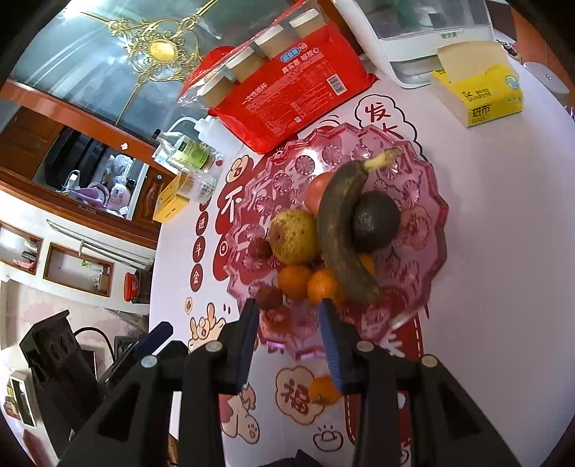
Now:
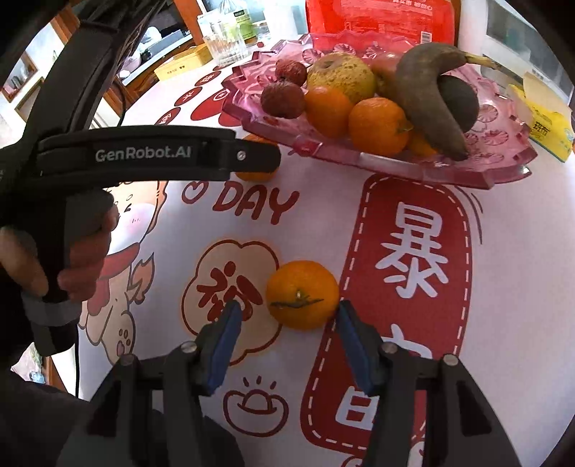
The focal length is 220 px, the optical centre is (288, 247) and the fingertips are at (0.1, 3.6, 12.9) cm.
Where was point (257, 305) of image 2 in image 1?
[311, 396]
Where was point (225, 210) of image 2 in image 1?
[275, 352]
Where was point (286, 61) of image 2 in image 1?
[250, 244]
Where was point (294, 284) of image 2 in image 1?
[323, 386]
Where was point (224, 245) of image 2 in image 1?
[284, 371]
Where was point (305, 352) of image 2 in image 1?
[339, 409]
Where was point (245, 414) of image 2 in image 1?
[324, 442]
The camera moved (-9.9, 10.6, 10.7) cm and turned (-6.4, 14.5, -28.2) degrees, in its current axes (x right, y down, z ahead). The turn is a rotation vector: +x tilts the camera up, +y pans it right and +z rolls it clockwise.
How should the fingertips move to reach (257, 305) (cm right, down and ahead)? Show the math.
Same point in image 1: (311, 396)
Lens distortion: too large to triangulate
Depth ≈ 14.1 cm
Right of the camera = (x - centre x) · depth / focal length = (257 - 288) · 14.1 / 220 = -2.0 cm
Down from the camera = (y - centre y) · depth / focal length = (305 - 247) · 14.1 / 220 = 3.7 cm
Offset = (right, down, depth) - fingertips = (-2.0, 3.7, 14.1) - (0.1, 3.6, 12.9) = (-2.1, 0.1, 1.2) cm
Between the fingers? maybe
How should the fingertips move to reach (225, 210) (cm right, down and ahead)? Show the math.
Same point in image 1: (275, 352)
Lens distortion: too large to triangulate
Depth ≈ 17.5 cm
Right of the camera ≈ -5.2 cm
Down from the camera ≈ -3.0 cm
Offset = (right, down, depth) - fingertips = (-5.2, -3.0, 17.5) - (0.1, 3.6, 12.9) = (-5.3, -6.6, 4.6) cm
Between the fingers? no
